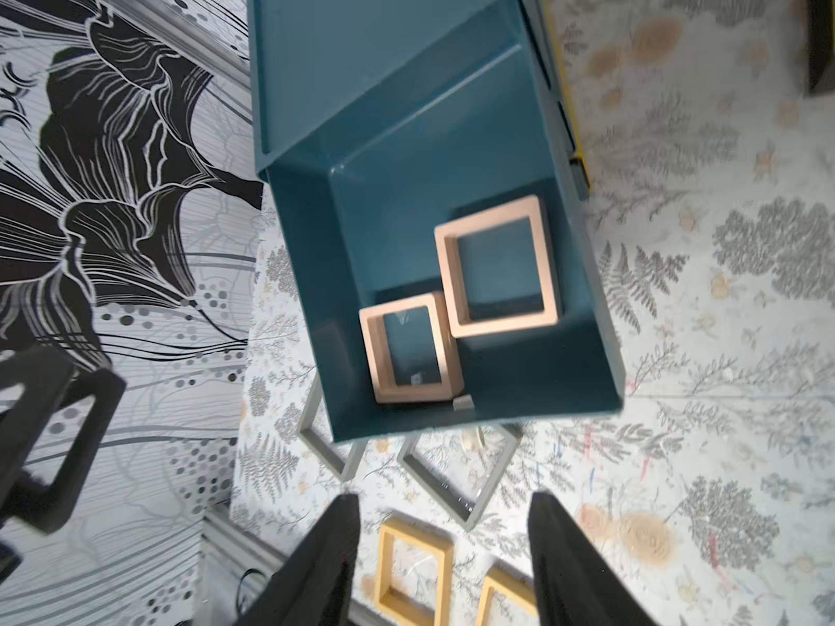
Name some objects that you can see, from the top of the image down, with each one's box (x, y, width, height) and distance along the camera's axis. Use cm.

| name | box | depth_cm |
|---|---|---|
| teal plastic box | [248, 0, 376, 442] | 25.0 |
| yellow square frame | [434, 195, 128, 143] | 23.0 |
| yellow square frame | [359, 291, 105, 112] | 27.1 |
| gray square frame | [297, 374, 71, 109] | 45.3 |
| gray square frame | [397, 424, 125, 108] | 39.1 |
| yellow square frame | [375, 518, 79, 108] | 41.3 |
| yellow square frame | [476, 565, 62, 61] | 34.3 |

